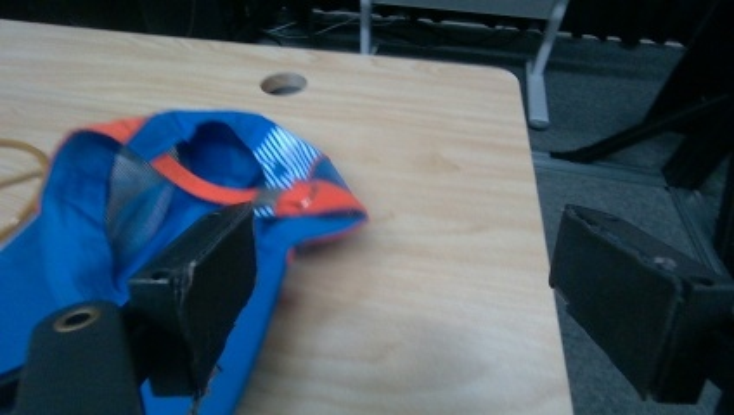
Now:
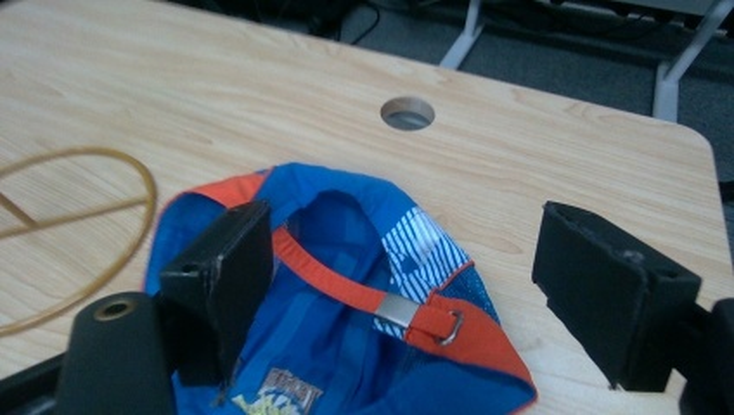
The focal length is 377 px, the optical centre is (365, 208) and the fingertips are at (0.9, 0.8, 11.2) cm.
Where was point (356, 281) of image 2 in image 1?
[239, 188]
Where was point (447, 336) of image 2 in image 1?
[307, 203]
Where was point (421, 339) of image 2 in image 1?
[288, 209]
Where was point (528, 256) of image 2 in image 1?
[386, 165]
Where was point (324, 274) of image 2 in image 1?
[211, 188]
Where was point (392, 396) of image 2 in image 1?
[263, 241]
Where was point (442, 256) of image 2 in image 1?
[302, 155]
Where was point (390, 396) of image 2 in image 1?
[262, 242]
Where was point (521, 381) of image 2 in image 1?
[357, 212]
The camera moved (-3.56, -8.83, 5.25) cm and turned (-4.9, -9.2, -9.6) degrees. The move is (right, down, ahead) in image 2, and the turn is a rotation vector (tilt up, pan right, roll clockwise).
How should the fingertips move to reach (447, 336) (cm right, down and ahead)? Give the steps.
Same point in image 1: (307, 203)
Lens distortion: small
Corrected for the turn = (307, 203) rotated by (4.9, 9.2, 9.6) degrees = (372, 166)
Disparity in y = 166 - 336 = -170 px
Pixels from centre = 166 - 208 = -42 px
Depth = (focal length · move down - pixels from centre · move ahead) / disparity = (377 · (-8.83) - (-42) · 5.25) / (-170) = (-3328.91 - (-220.5)) / (-170) = -3108.41 / (-170) = 18.3 cm
Right of the camera = (x - centre x) · depth / focal length = (447 - 365) · 18.3 / 377 = 4.0 cm
Down from the camera = (y - centre y) · depth / focal length = (336 - 208) · 18.3 / 377 = 6.2 cm
From the fingertips = (right, down, depth) - fingertips = (4.0, 6.2, 18.3) - (0.9, 0.8, 11.2) = (3.1, 5.4, 7.1) cm
Between the fingers? no
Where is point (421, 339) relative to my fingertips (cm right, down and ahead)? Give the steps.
Same point in image 1: (288, 209)
Lens distortion: small
Corrected for the turn = (288, 209) rotated by (4.9, 9.2, 9.6) degrees = (353, 169)
Disparity in y = 169 - 339 = -170 px
Pixels from centre = 169 - 208 = -39 px
Depth = (focal length · move down - pixels from centre · move ahead) / disparity = (377 · (-8.83) - (-39) · 5.25) / (-170) = (-3328.91 - (-204.75)) / (-170) = -3124.16 / (-170) = 18.4 cm
Right of the camera = (x - centre x) · depth / focal length = (421 - 365) · 18.4 / 377 = 2.7 cm
Down from the camera = (y - centre y) · depth / focal length = (339 - 208) · 18.4 / 377 = 6.4 cm
From the fingertips = (right, down, depth) - fingertips = (2.7, 6.4, 18.4) - (0.9, 0.8, 11.2) = (1.8, 5.6, 7.2) cm
Between the fingers? no
